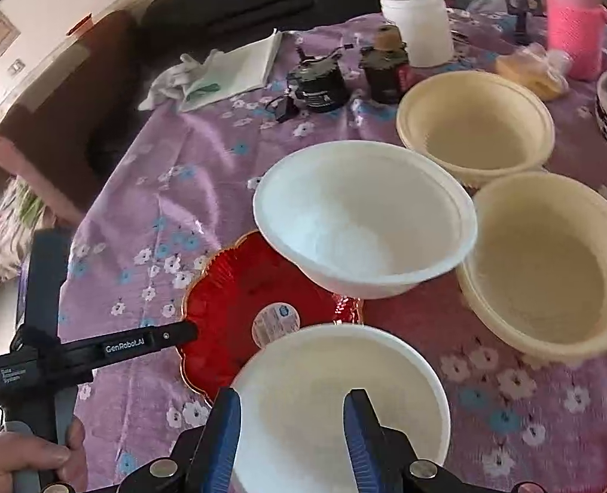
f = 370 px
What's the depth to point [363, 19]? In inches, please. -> 22.3
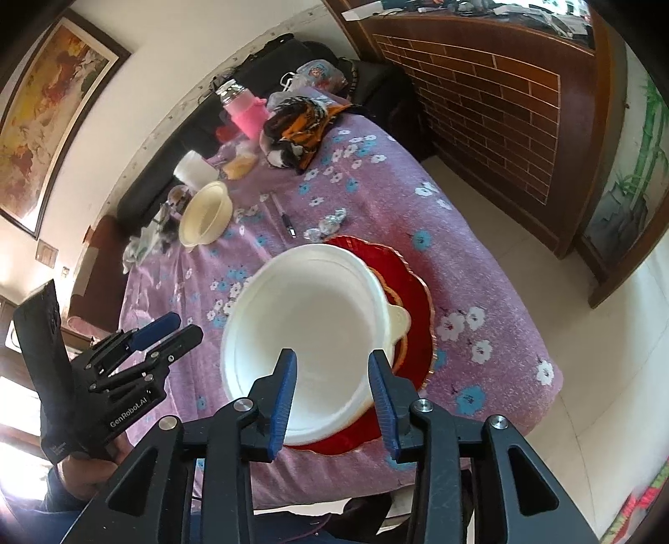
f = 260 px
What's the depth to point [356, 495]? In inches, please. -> 7.7
